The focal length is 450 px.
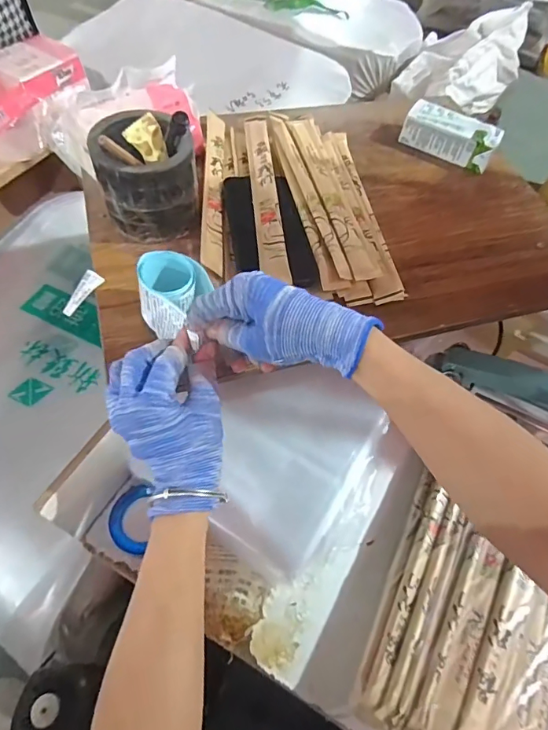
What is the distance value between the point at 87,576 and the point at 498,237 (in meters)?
0.657

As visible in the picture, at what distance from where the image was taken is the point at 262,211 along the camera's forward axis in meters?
0.492

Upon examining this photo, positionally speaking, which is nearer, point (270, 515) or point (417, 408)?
point (417, 408)

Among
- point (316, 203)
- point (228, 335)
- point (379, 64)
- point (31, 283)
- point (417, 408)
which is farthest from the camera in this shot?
point (379, 64)

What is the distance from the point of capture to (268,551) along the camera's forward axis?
436 millimetres

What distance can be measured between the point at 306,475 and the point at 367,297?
0.191 m

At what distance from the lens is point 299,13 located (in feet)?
4.991

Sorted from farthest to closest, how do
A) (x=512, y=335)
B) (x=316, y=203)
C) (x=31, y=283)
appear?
(x=31, y=283) → (x=512, y=335) → (x=316, y=203)

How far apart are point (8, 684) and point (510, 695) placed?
617 mm

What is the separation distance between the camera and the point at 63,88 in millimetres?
858

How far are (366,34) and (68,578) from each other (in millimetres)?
1729

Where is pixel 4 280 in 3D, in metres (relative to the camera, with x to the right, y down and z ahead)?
(-0.468, -0.148, 0.797)

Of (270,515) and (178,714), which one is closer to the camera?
(178,714)

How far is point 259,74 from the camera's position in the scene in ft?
4.107

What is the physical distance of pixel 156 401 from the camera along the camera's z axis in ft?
1.031

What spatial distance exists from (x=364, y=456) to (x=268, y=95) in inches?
44.27

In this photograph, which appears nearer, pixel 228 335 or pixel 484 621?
pixel 228 335

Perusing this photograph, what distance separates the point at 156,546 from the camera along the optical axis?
33.2cm

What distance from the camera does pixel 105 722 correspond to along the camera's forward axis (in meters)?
0.289

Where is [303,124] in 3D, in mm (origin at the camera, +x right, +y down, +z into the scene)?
(40, -316, 585)

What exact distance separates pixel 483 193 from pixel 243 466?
1.520 feet

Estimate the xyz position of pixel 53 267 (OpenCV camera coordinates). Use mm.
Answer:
(-404, -179, 836)

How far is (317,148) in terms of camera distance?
558mm
